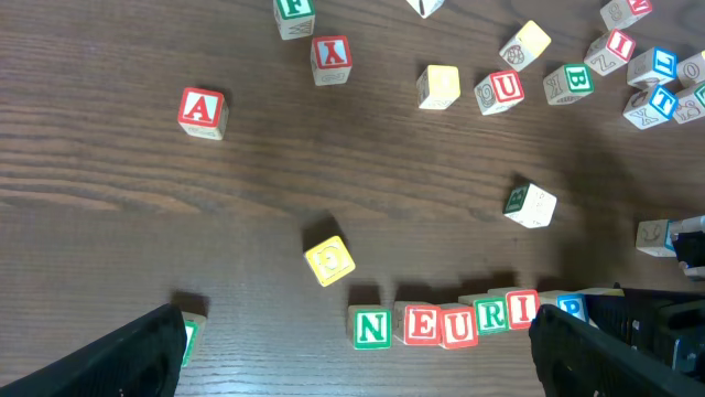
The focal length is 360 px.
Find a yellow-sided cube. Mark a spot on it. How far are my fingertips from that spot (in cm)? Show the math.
Where the fingertips would meet: pixel (351, 325), depth: about 9.5 cm
Yellow-sided cube: pixel (328, 258), depth: about 27.8 cm
Forward = object depth - fingertip depth = 27.8 - 9.5 = 18.3 cm
Right of the fingertips: about -1.9 cm
Down from the fingertips: about 1.2 cm
Total distance = sqrt(forward^2 + right^2 + down^2) = sqrt(18.3^2 + (-1.9)^2 + 1.2^2) = 18.4 cm
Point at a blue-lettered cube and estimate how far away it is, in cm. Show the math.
Location: (652, 105)
Edges: (644, 90), (657, 124)
Span in pixels = sqrt((657 - 644)^2 + (124 - 90)^2) = 36 px
Actual span: about 3.9 cm
Depth = focal length * actual span / span in pixels = 360 * 3.9 / 36 = 39.0 cm
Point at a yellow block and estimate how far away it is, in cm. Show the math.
Location: (532, 36)
Edges: (522, 27), (544, 49)
Span in pixels = sqrt((544 - 522)^2 + (49 - 27)^2) = 31 px
Actual span: about 3.0 cm
Depth = focal length * actual span / span in pixels = 360 * 3.0 / 31 = 34.8 cm
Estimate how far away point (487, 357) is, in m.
0.321
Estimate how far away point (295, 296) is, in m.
0.298
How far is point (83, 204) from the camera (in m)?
0.278
